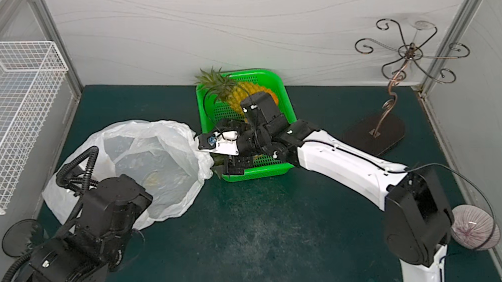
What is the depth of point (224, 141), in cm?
74.8
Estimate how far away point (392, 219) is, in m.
0.513
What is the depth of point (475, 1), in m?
0.998
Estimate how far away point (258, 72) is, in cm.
116.0
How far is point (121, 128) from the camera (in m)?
0.780
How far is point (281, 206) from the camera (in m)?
0.965
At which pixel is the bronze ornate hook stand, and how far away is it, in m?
(385, 127), 1.072 m
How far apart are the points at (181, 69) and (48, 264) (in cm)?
83.5
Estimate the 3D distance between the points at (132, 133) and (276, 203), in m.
0.416
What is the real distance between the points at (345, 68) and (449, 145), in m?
0.405
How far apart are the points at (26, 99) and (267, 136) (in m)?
0.449
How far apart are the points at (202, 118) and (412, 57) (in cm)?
56.2
